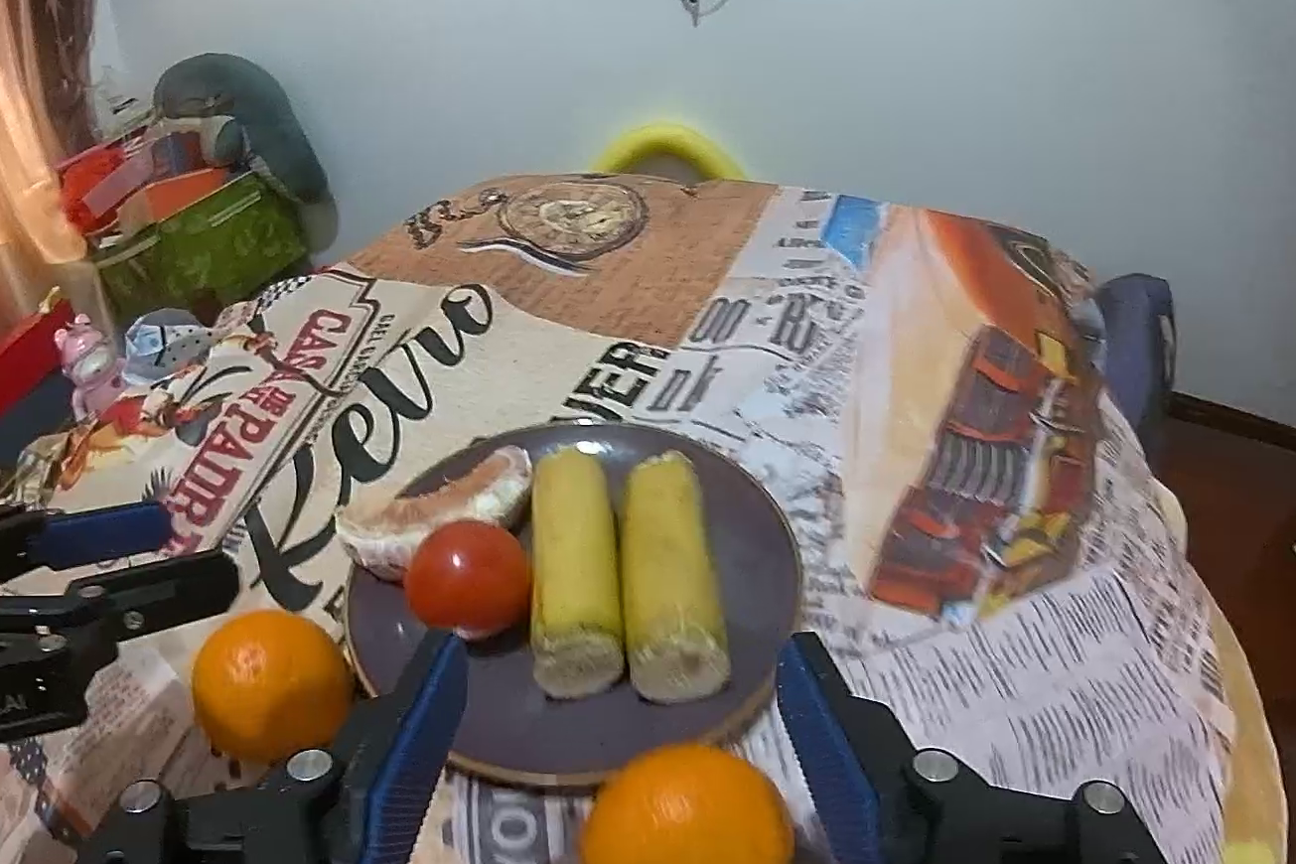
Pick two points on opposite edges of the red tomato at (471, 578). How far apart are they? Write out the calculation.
True size: about 4.7 cm
Edge pixels: (412, 559), (529, 598)
Size in pixels = sqrt((529 - 412)^2 + (598 - 559)^2) = 123 px
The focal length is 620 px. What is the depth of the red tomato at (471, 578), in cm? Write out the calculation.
Distance = focal length * true size / size in pixels = 620 * 4.7 / 123 = 23.7 cm
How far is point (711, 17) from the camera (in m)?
0.907
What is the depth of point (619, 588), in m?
0.234
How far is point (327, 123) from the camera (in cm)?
120.3
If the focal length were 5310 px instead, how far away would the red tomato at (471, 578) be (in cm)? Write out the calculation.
Distance = focal length * true size / size in pixels = 5310 * 4.7 / 123 = 202.9 cm
